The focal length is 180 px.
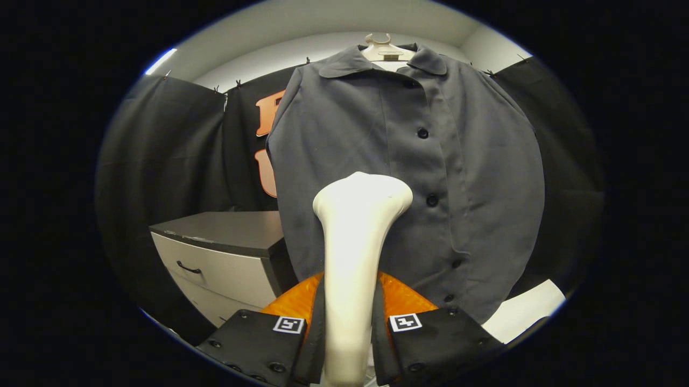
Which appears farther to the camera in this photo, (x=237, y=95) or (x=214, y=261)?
(x=237, y=95)

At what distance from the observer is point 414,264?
8.08 inches

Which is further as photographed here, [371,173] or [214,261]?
[214,261]

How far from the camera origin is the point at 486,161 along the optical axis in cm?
19.4

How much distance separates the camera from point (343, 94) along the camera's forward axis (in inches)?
8.16

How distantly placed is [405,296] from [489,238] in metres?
0.201

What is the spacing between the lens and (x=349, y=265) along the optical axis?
111mm

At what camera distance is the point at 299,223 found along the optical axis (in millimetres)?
231

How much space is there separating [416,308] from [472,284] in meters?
0.210

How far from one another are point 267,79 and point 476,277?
155.4 centimetres

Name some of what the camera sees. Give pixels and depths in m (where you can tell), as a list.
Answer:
- grey button-up shirt (462, 177): 0.201 m
- low cabinet (226, 252): 0.244 m
- pale hanger (384, 51)
- white garment steamer (357, 236): 0.123 m

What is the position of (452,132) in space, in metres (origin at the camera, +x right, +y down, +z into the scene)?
(0.143, -0.108, 0.194)

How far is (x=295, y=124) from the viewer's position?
0.732ft

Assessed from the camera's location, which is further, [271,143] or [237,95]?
[237,95]

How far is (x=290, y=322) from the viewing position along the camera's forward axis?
60 millimetres

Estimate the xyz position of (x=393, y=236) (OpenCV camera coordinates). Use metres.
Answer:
(0.057, 0.052, 0.212)

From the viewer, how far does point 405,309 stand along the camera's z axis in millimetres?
77

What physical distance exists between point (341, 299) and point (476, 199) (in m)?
0.222
